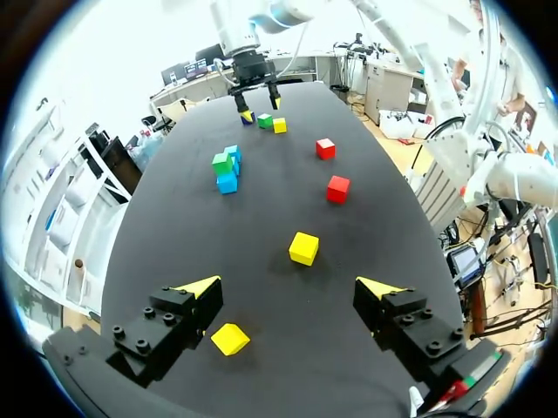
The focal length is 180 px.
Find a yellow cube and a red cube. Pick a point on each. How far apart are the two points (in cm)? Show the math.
Yellow cube: at (302, 250), depth ≈ 22.7 cm
Red cube: at (337, 187), depth ≈ 28.0 cm
Gap across the image ≈ 10.5 cm
Depth gap = 28.0 − 22.7 = 5.3 cm
Distance = √(gap across the image² + depth gap²) = √(10.5² + 5.3²) = 11.8 cm
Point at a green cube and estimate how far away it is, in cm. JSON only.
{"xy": [221, 163], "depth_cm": 30.5}
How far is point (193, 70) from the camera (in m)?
1.78
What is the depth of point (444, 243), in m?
0.80
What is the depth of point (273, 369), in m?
0.17
